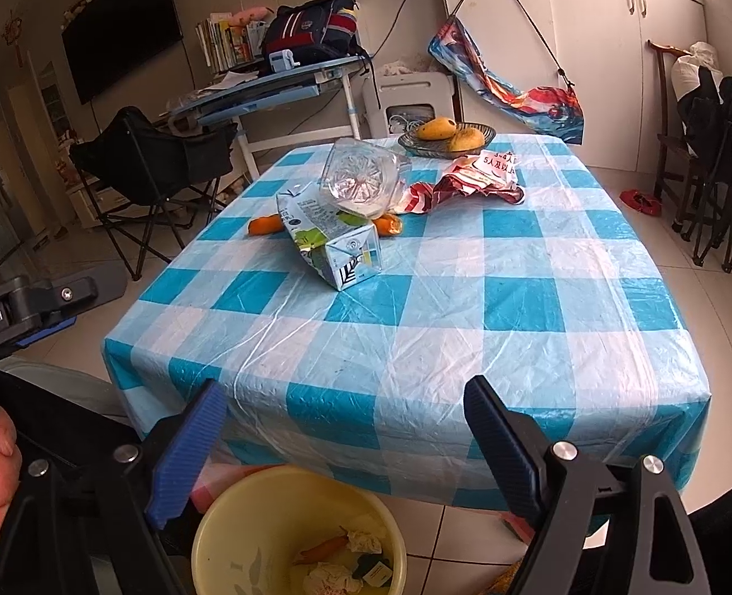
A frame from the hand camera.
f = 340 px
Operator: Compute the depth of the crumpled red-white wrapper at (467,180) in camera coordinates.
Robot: 11.0 inches
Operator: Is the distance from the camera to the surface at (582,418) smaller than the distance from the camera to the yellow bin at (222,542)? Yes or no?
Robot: Yes
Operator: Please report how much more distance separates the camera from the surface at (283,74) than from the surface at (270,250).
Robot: 23.7 inches
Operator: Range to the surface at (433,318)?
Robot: 8.7 inches
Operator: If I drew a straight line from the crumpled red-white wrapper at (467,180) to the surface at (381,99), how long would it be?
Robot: 44.2 inches
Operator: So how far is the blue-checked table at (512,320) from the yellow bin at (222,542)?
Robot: 14.5 inches
